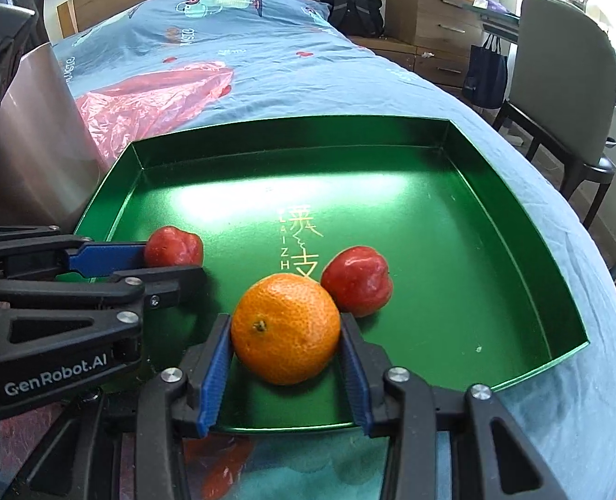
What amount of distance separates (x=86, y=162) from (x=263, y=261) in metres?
0.15

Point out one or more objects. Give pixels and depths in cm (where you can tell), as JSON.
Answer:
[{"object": "chair", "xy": [567, 88]}, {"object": "tray", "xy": [432, 195], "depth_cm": 20.1}, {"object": "orange mandarin", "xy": [286, 327], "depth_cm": 9.6}, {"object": "steel kettle", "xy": [28, 144]}, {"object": "red fruit", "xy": [358, 281], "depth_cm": 12.6}]

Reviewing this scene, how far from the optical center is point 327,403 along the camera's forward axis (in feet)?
0.38

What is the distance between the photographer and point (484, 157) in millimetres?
183

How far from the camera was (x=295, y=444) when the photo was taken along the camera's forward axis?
102 mm

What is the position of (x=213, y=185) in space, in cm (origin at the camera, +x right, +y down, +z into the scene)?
(-7.3, -5.1, 21.0)

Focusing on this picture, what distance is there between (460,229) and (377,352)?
5.10 inches

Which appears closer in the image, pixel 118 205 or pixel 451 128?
pixel 118 205

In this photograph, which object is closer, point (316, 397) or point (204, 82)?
point (316, 397)

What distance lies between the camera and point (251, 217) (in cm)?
18.7

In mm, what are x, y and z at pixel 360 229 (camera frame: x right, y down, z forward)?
(33, -13, 180)

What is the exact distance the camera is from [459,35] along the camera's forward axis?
1.08 metres

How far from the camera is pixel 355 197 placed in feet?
0.65

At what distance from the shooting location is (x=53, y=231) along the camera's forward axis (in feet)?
0.36

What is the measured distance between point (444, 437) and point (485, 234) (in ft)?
0.45

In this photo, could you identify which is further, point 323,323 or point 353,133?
point 353,133

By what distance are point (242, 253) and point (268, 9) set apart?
1.22 m

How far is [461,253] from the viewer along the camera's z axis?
0.17 meters
